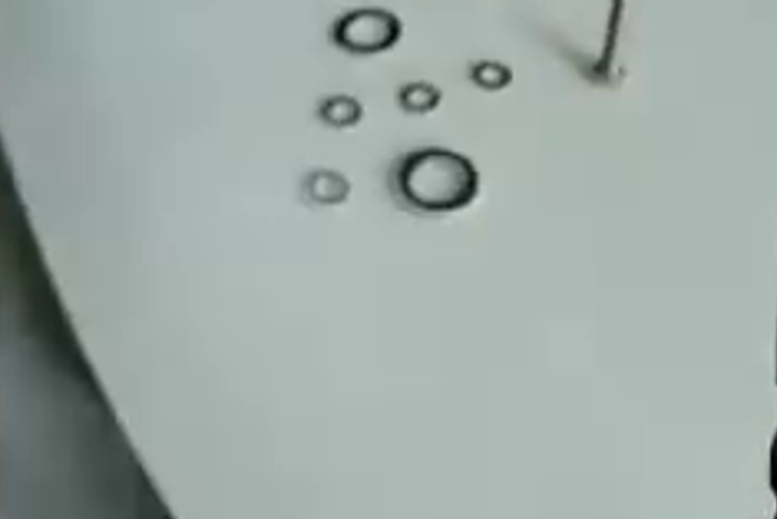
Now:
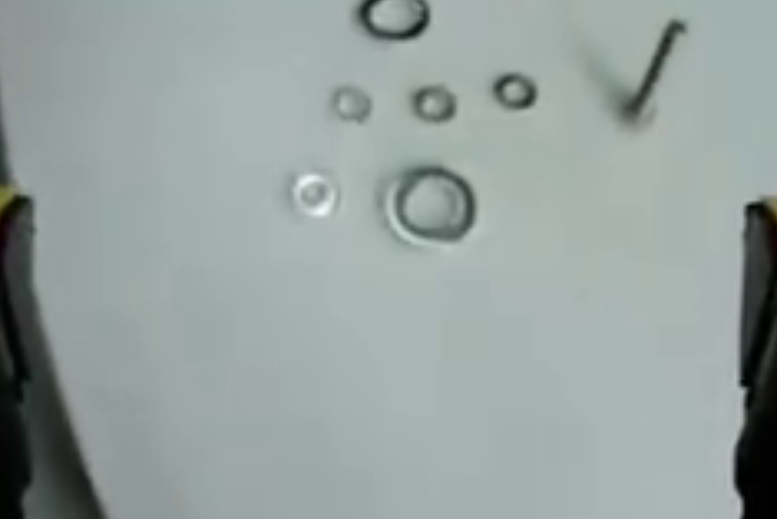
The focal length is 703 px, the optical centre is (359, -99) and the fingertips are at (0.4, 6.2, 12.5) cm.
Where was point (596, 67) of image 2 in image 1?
[560, 43]
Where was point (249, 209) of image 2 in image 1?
[265, 210]
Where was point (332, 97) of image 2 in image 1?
[323, 106]
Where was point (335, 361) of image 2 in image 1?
[371, 330]
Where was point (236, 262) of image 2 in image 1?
[260, 258]
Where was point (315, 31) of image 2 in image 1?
[296, 54]
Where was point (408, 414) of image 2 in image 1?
[450, 367]
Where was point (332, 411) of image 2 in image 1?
[376, 376]
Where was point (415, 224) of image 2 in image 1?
[422, 198]
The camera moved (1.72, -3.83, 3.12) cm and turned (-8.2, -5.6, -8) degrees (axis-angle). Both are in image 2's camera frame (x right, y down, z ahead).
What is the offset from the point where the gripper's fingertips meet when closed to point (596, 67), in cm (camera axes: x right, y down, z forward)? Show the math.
Same point in image 1: (560, 43)
Lens distortion: large, but it has little effect on this depth
Without the rotation = (560, 43) rotated by (8.2, 5.6, 8) degrees = (616, -25)
Shift in y = -25 - 67 = -92 px
Pixels from centre = -25 - (-99) = 74 px
Depth = (focal length × move down - pixels from centre × move ahead) / shift = (703 × (-3.83) - 74 × 3.12) / (-92) = (-2692.49 - 230.88) / (-92) = -2923.37 / (-92) = 31.8 cm
Right of the camera ≈ 11.4 cm
Down from the camera ≈ 8.0 cm
Offset = (right, down, depth) - fingertips = (11.4, 8.0, 31.8) - (0.4, 6.2, 12.5) = (11.0, 1.8, 19.3) cm
Between the fingers? no
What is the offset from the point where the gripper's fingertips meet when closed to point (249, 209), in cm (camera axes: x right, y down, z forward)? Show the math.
Same point in image 1: (265, 210)
Lens distortion: large, but it has little effect on this depth
Without the rotation = (265, 210) rotated by (8.2, 5.6, 8) degrees = (304, 84)
Shift in y = 84 - 209 = -125 px
Pixels from centre = 84 - (-99) = 183 px
Depth = (focal length × move down - pixels from centre × move ahead) / shift = (703 × (-3.83) - 183 × 3.12) / (-125) = (-2692.49 - 570.96) / (-125) = -3263.45 / (-125) = 26.1 cm
Right of the camera ≈ -4.4 cm
Down from the camera ≈ 12.4 cm
Offset = (right, down, depth) - fingertips = (-4.4, 12.4, 26.1) - (0.4, 6.2, 12.5) = (-4.8, 6.2, 13.6) cm
Between the fingers? no
